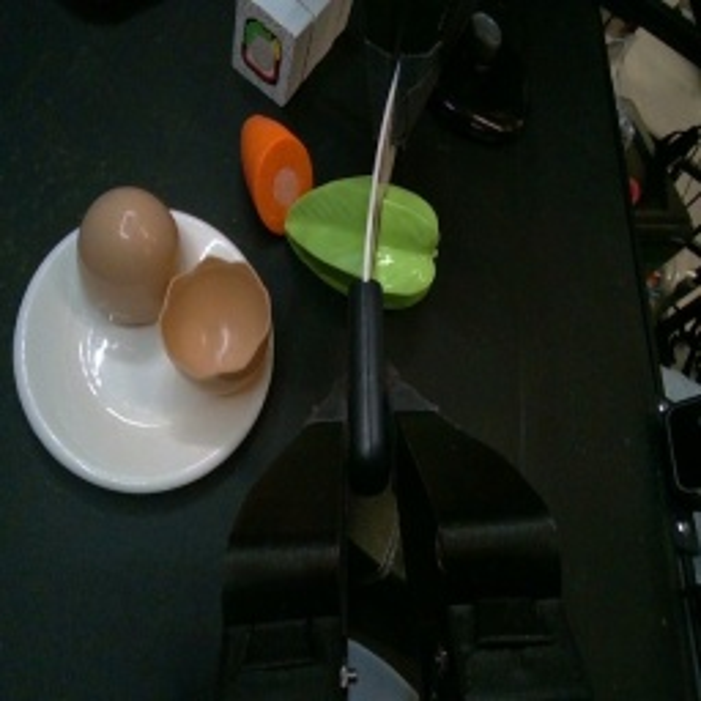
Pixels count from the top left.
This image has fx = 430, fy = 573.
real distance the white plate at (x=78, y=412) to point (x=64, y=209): 8.8 cm
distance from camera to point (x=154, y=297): 19.1 cm
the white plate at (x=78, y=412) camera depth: 18.1 cm
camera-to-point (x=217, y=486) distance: 20.1 cm
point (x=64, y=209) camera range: 21.7 cm
